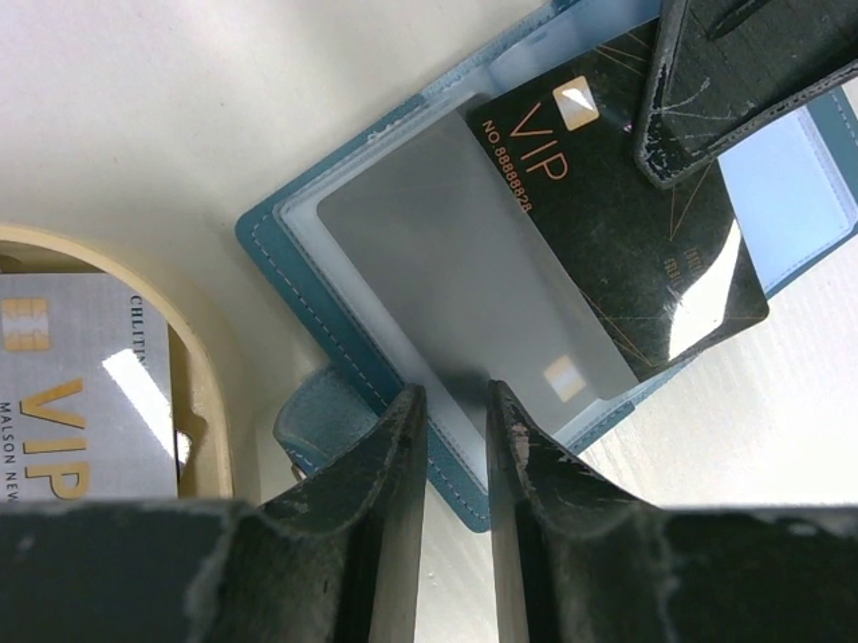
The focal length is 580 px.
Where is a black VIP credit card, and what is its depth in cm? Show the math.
Position in the image: (637, 228)
Edge pixels: (559, 67), (703, 348)
Apparent size = √((703 - 559)² + (348 - 67)²) = 316 px
Real size ≈ 8.4 cm
Depth = focal length × real size / apparent size = 580 × 8.4 / 316 = 15.4 cm
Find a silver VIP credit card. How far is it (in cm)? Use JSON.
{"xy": [20, 389], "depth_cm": 12.1}
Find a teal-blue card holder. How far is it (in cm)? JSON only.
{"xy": [288, 243], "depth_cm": 13.8}
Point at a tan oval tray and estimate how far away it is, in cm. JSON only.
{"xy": [203, 362], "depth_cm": 10.2}
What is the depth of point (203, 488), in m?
0.134
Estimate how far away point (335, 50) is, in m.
0.143
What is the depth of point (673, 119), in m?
0.137
